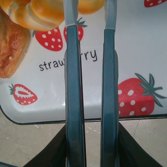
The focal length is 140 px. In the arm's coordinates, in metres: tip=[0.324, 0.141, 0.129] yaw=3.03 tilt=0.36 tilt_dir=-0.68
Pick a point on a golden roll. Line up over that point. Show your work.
Golden roll: at (38, 14)
Going straight down, the gripper lands at: (93, 129)
Error right in the picture ≈ -0.094 m
Error up in the picture ≈ 0.093 m
Picture right, in the arm's axes = (cos(yaw), sin(yaw)) = (cos(3.03), sin(3.03)) = (-0.994, 0.111)
Picture up, in the arm's axes = (-sin(yaw), cos(yaw)) = (-0.111, -0.994)
Move = error right × picture right + error up × picture up = -0.094 × (-0.994, 0.111) + 0.093 × (-0.111, -0.994) = (0.083, -0.103) m
Target = tip + move = (0.324, 0.141) + (0.083, -0.103) = (0.407, 0.038) m
Length of the move = √(0.083² + (-0.103)²) = 0.132 m
Lined up before the move (within 0.02 m)? 0.132 ≥ 0.02, so no
